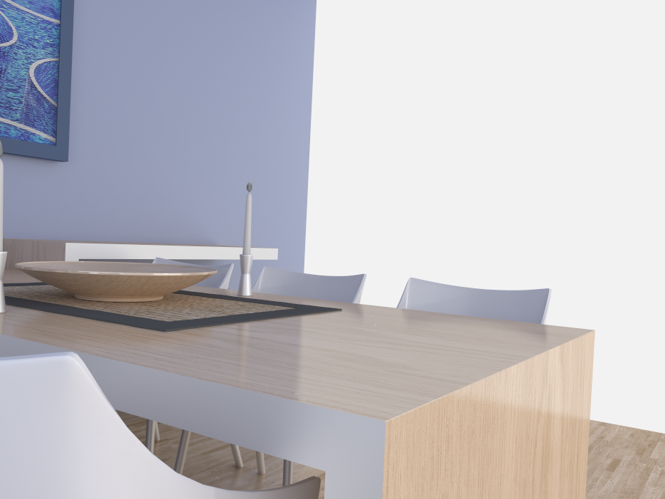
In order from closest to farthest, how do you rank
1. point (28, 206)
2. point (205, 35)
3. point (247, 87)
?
point (28, 206), point (205, 35), point (247, 87)

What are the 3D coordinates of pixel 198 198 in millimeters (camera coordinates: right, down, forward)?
(-765, -291, 3586)

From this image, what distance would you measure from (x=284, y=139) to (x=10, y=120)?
1.92 meters

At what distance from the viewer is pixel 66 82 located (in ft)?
9.17

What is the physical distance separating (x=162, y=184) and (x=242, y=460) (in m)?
1.56

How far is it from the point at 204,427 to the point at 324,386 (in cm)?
15

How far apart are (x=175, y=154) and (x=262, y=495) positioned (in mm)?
2928

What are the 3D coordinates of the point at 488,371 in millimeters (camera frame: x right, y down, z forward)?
(224, 175, 906)

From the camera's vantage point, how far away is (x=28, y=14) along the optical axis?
104 inches

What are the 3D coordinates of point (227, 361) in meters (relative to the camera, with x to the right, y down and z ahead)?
(-0.15, 0.16, 0.89)

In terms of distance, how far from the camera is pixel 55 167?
112 inches

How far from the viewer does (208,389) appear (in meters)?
0.76

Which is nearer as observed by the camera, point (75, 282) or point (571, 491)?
point (571, 491)

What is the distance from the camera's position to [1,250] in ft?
4.16

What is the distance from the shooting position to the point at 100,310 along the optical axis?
1370 millimetres

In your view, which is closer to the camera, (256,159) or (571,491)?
(571,491)

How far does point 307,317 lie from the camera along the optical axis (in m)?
1.44

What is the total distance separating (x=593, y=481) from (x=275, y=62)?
3015 millimetres

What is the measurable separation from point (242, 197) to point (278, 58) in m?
0.98

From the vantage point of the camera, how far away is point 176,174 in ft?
11.3

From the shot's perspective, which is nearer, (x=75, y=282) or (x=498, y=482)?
(x=498, y=482)

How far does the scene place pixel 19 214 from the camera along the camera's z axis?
2.72 metres

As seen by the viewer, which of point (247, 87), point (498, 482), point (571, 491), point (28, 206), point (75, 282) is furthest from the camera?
point (247, 87)
